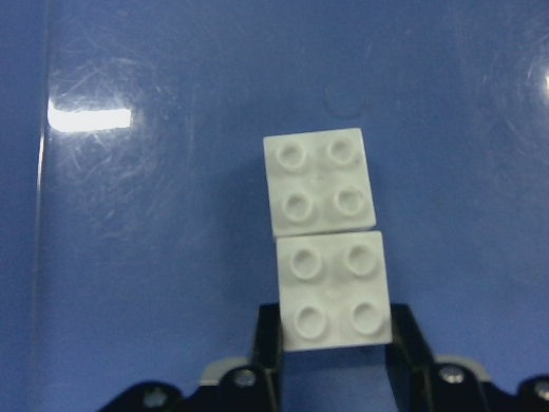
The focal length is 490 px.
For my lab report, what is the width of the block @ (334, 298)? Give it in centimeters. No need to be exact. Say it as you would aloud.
three centimetres
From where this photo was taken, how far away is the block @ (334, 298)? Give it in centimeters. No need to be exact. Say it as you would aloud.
fourteen centimetres
